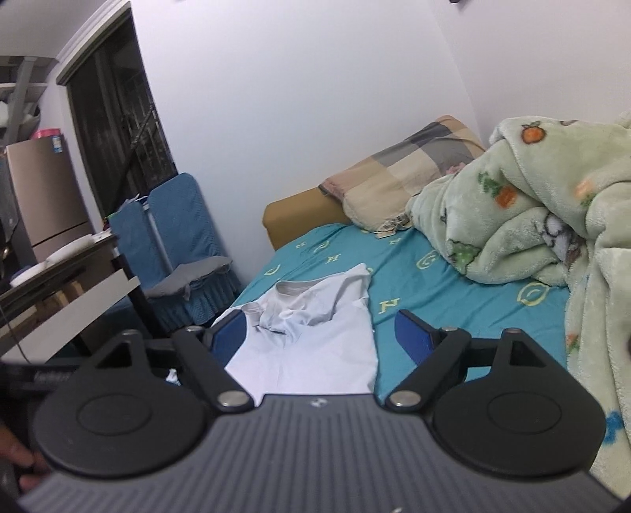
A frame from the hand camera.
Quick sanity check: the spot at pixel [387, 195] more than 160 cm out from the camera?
no
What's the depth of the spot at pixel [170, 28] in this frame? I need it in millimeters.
1174 mm
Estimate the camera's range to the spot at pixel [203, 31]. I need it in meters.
1.174 m
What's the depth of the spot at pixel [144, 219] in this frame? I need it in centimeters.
154.7 cm
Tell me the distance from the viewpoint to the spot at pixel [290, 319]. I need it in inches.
23.0 in
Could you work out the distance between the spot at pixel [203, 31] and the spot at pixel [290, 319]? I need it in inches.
60.4 in
